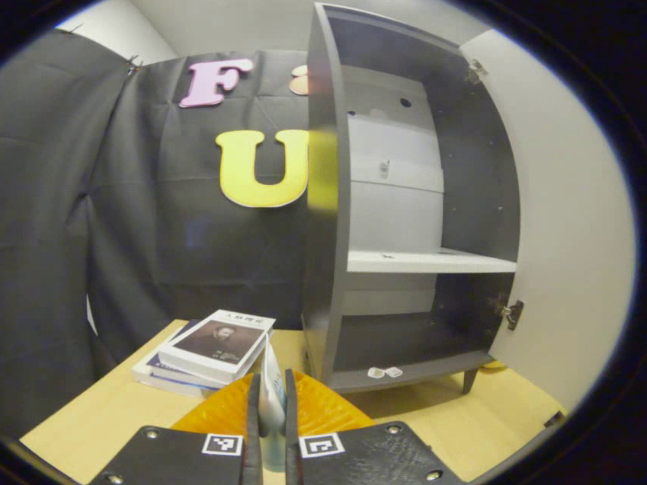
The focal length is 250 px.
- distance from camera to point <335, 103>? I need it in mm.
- 272 mm
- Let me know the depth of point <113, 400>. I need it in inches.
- 9.5 in
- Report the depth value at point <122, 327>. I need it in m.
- 0.647 m
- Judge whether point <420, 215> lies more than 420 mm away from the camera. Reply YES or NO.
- YES
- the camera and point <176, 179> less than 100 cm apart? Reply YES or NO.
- YES
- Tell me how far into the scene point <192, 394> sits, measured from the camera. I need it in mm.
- 349 mm
